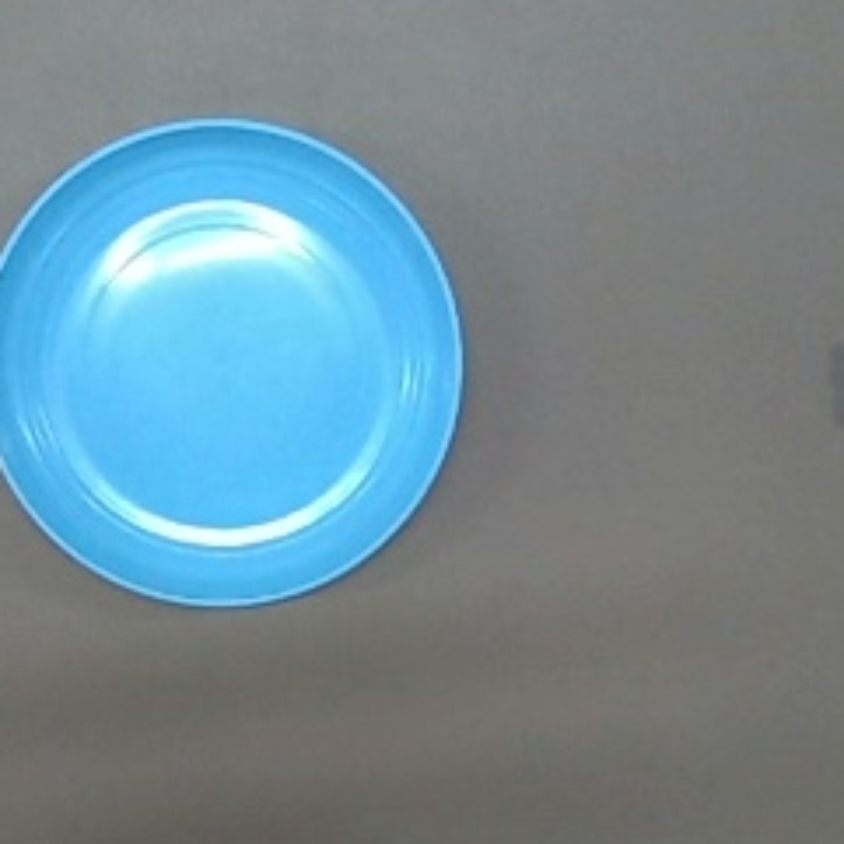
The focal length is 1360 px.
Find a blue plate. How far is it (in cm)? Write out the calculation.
Pixel: (218, 355)
Endpoints: (218, 120), (218, 604)
Size in pixels = 604 - 120 = 484 px
Actual size ≈ 19.7 cm
Distance from the camera = focal length * actual size / size in pixels = 1360 * 19.7 / 484 = 55.4 cm
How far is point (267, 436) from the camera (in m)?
0.573
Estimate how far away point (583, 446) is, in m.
0.581
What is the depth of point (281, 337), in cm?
56.8
